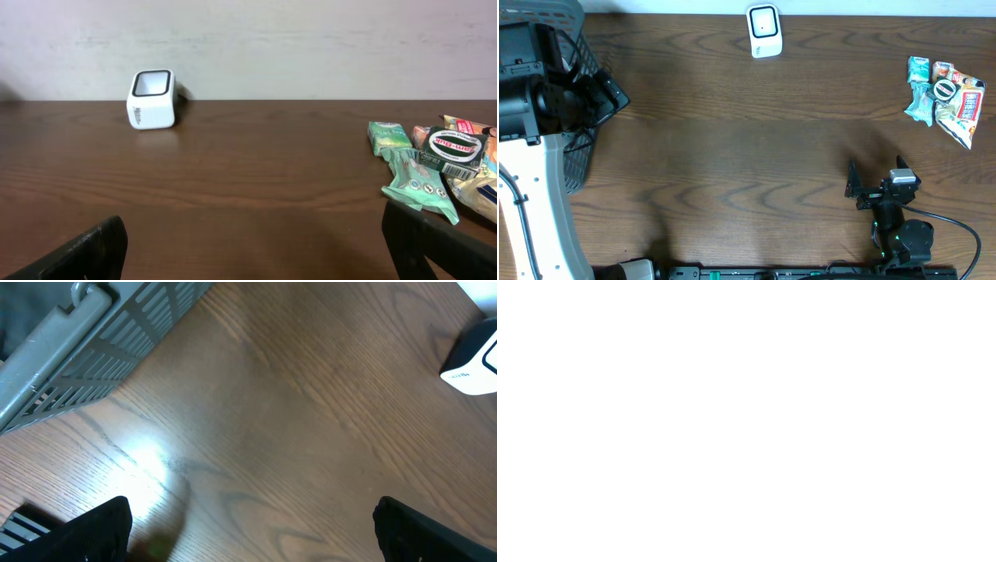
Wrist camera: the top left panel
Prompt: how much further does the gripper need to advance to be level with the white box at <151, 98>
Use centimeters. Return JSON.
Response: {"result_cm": 39.3}

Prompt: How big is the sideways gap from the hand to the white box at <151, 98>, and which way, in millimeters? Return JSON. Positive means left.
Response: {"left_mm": 182}

